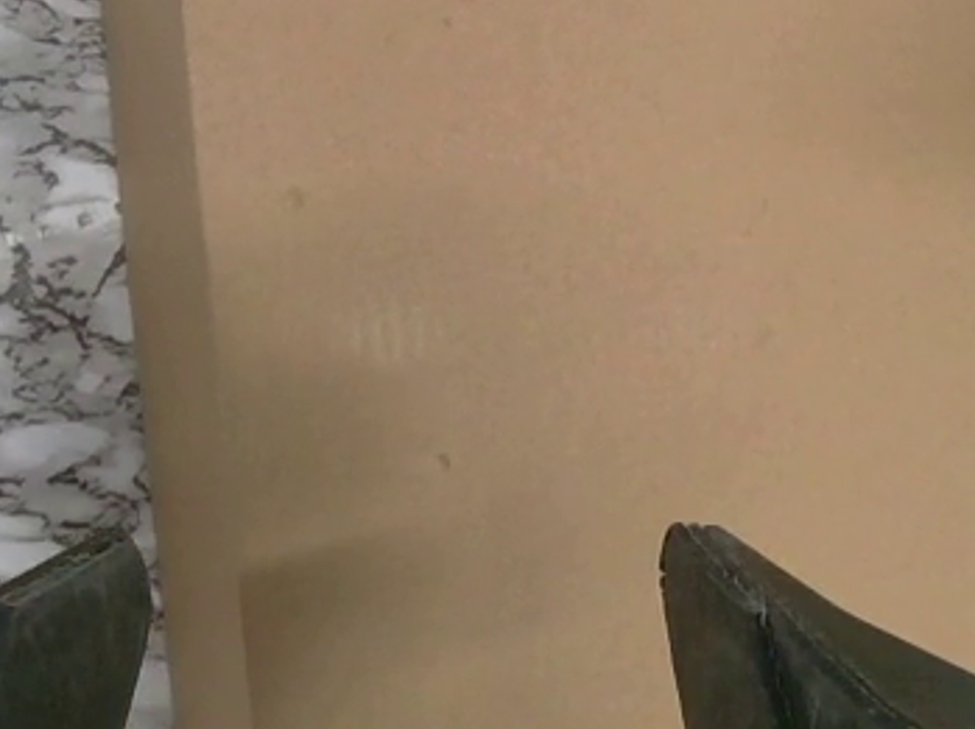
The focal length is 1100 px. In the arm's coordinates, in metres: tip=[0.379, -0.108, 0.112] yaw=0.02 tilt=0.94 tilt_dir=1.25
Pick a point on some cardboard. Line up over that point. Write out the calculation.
Cardboard: pixel (554, 57)
Spot straight below the gripper: (323, 525)
Gap right in the picture: about 0.043 m
Gap up in the picture: about 0.081 m
Picture right, in the arm's axes = (cos(yaw), sin(yaw)) = (cos(0.02), sin(0.02)) = (1.000, 0.020)
Picture up, in the arm's axes = (-sin(yaw), cos(yaw)) = (-0.020, 1.000)
Move = gap right * picture right + gap up * picture up = 0.043 * (1.000, 0.020) + 0.081 * (-0.020, 1.000) = (0.041, 0.082) m
Target = tip + move = (0.379, -0.108) + (0.041, 0.082) = (0.420, -0.026) m
Distance to move = sqrt(0.041^2 + 0.082^2) = 0.092 m
Lined up already (within 0.02 m)? 0.092 >= 0.02, so no
